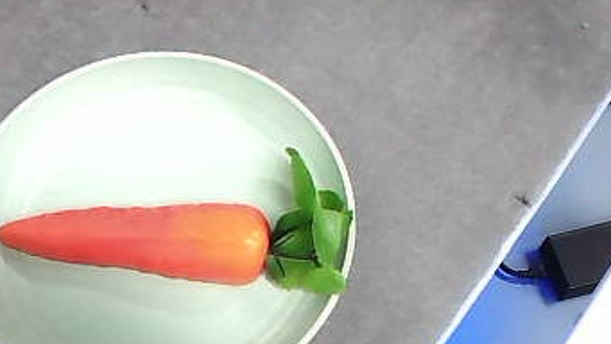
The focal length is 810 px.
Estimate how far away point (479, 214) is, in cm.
45.4
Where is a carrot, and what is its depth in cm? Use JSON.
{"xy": [217, 242], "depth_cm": 40.3}
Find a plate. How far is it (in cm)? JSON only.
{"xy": [142, 129], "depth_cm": 45.5}
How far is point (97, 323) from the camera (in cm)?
41.6
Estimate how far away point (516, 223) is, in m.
0.45
